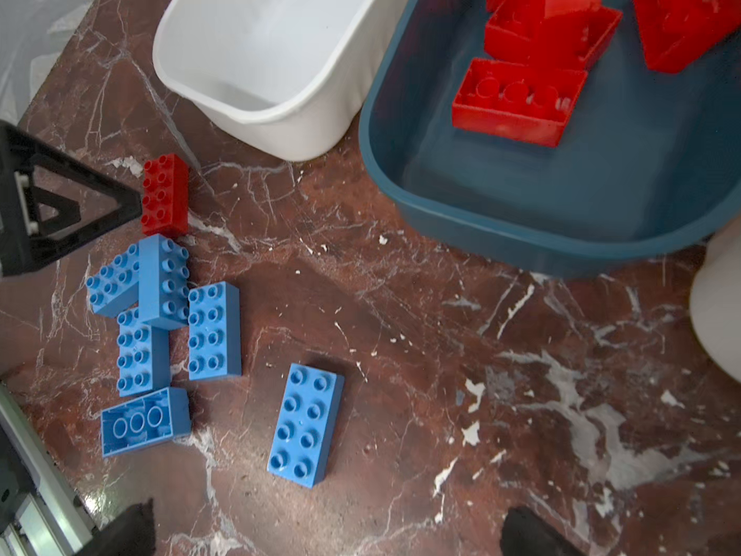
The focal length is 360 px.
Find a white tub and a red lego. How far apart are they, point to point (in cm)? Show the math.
White tub: pixel (274, 64), depth ~ 30.7 cm
Red lego: pixel (516, 101), depth ~ 20.6 cm
Gap across the image ~ 17.7 cm
Depth gap = 30.7 - 20.6 = 10.1 cm
Total distance = sqrt(gap across the image**2 + depth gap**2) = sqrt(17.7**2 + 10.1**2) = 20.4 cm
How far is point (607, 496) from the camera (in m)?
0.177
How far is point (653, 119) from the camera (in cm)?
19.8
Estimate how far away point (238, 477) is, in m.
0.245
